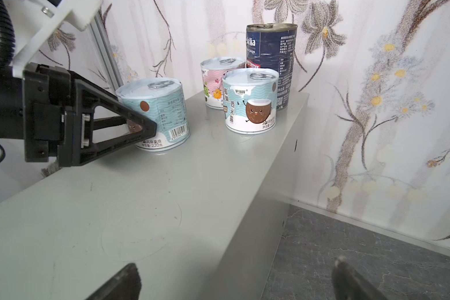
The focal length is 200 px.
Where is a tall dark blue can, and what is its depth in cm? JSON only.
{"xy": [272, 56], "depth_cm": 26.9}
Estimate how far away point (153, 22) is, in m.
0.57
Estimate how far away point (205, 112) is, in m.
0.33
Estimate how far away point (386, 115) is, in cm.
44.6
